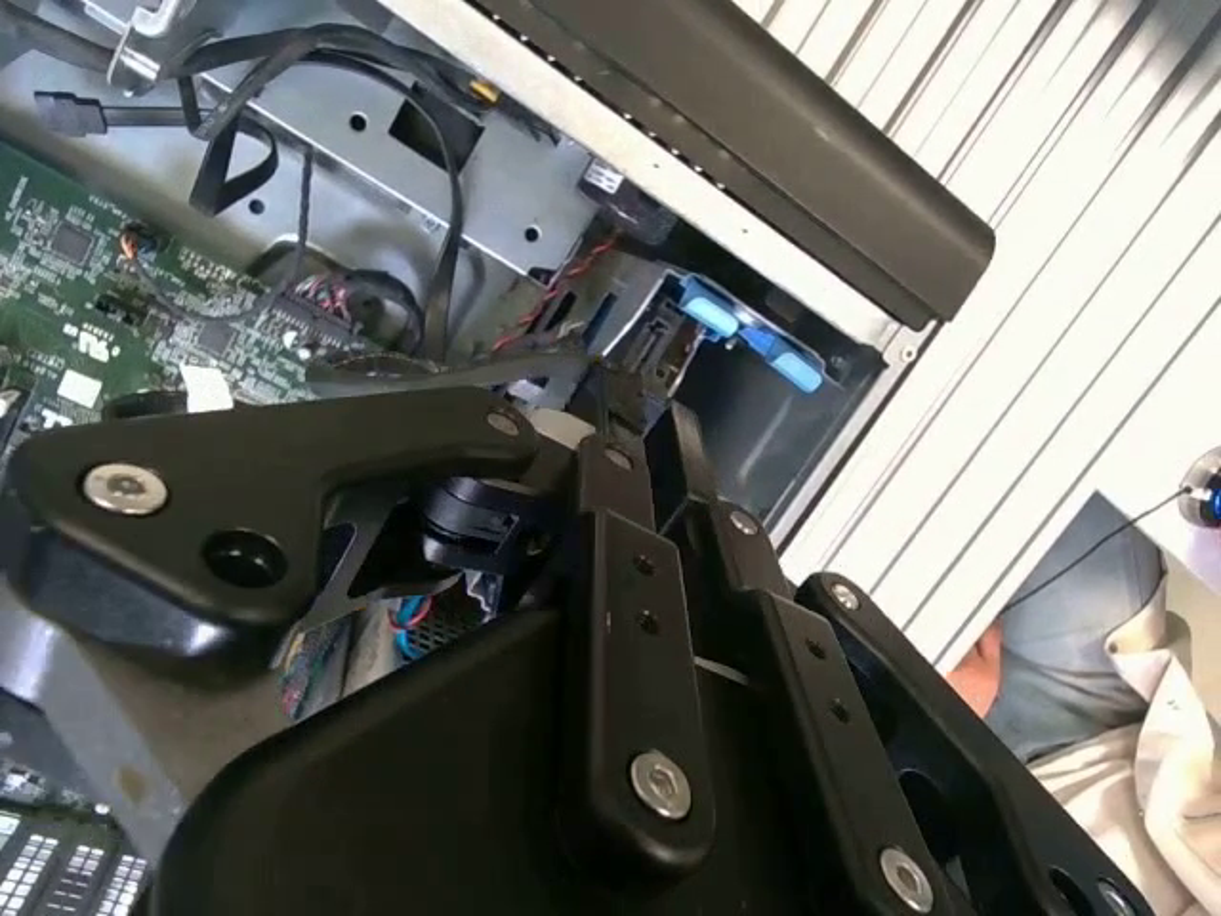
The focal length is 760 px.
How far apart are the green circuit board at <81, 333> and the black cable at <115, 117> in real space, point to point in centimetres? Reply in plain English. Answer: Around 8.4 centimetres.
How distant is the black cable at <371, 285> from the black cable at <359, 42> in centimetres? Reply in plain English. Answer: Looks like 11.4 centimetres.
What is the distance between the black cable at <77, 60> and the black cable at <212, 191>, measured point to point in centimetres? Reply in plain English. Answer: approx 5.7 centimetres
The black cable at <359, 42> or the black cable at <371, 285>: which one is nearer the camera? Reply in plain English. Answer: The black cable at <359, 42> is nearer the lens.
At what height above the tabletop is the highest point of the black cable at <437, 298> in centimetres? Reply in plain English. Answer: Its top is 10.4 centimetres up.
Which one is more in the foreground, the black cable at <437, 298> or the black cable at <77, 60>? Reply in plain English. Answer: the black cable at <77, 60>
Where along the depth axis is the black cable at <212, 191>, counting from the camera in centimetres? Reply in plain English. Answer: About 23.3 centimetres from the camera.
